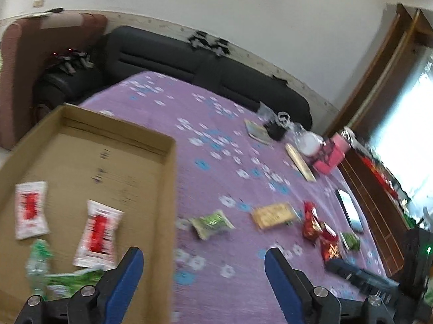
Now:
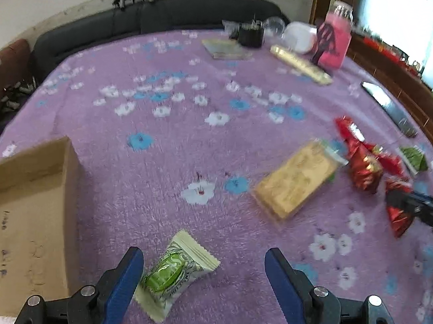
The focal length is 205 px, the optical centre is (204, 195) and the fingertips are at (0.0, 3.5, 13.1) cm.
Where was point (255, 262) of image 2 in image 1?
[245, 238]
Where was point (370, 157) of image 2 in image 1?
[315, 222]
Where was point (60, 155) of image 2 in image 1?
[165, 147]
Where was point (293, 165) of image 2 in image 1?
[273, 208]
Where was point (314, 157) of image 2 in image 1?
[285, 209]
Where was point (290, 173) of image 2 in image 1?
[271, 210]
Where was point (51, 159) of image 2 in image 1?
[156, 144]
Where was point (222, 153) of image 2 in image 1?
[241, 191]
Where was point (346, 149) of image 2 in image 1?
[304, 216]
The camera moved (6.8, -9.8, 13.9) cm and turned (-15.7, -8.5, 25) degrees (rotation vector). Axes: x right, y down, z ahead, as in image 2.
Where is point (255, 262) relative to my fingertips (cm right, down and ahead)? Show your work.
Same point in image 1: (245, 238)
Lens distortion: small
Without the rotation = (245, 238) rotated by (15.7, 8.5, -25) degrees = (279, 155)
Disparity in y = 155 - 262 = -107 px
Pixels from centre = 155 - 195 = -40 px
Depth = (focal length * move down - pixels from centre * move ahead) / disparity = (205 * (-9.8) - (-40) * 13.9) / (-107) = (-2009 - (-556)) / (-107) = -1453 / (-107) = 13.6 cm
Right of the camera ~ 3.6 cm
Down from the camera ~ 4.8 cm
Offset = (right, down, depth) - fingertips = (3.6, 4.8, 13.6) - (0.0, 3.5, 13.1) = (3.6, 1.3, 0.5) cm
Between the fingers? maybe
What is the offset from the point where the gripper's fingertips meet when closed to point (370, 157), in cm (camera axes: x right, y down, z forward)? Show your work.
Same point in image 1: (315, 222)
Lens distortion: too large to triangulate
Estimated depth ~ 15.1 cm
Right of the camera ~ 16.7 cm
Down from the camera ~ -3.8 cm
Offset = (right, down, depth) - fingertips = (16.7, -3.8, 15.1) - (0.0, 3.5, 13.1) = (16.7, -7.3, 2.0) cm
Between the fingers? no
